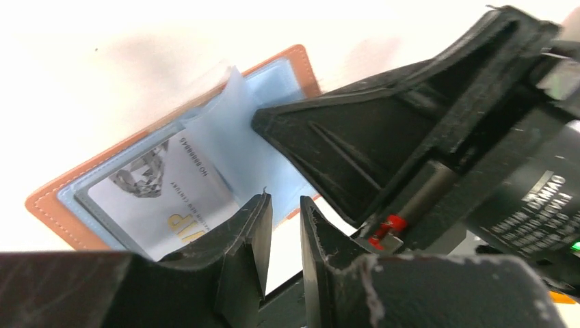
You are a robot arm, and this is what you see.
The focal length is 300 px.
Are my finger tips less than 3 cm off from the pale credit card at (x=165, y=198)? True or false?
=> False.
